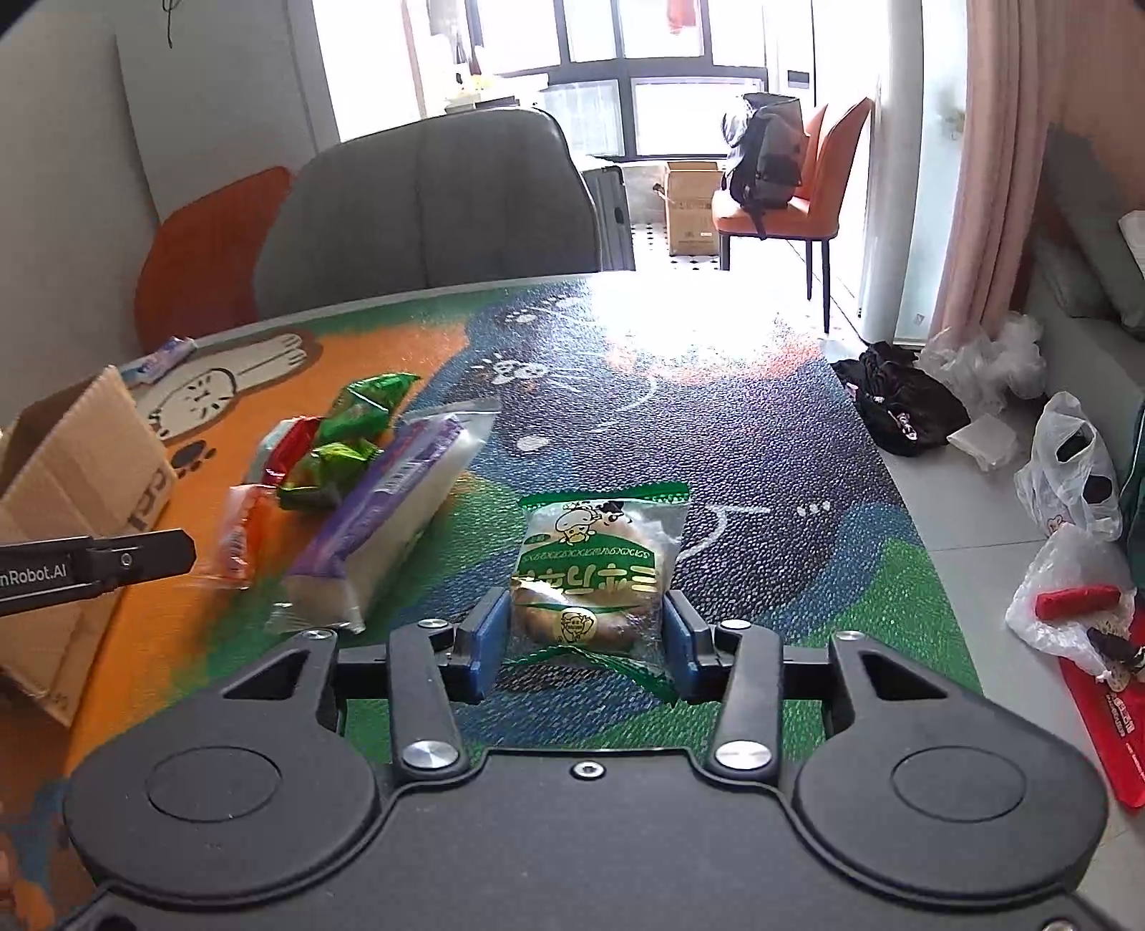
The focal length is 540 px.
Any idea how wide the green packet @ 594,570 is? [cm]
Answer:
4.3 centimetres wide.
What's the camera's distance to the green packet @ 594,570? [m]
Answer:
That's 0.143 metres.
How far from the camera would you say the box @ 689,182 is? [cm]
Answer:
Depth: 219.8 centimetres.
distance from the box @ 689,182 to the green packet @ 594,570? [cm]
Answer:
Around 251.8 centimetres.
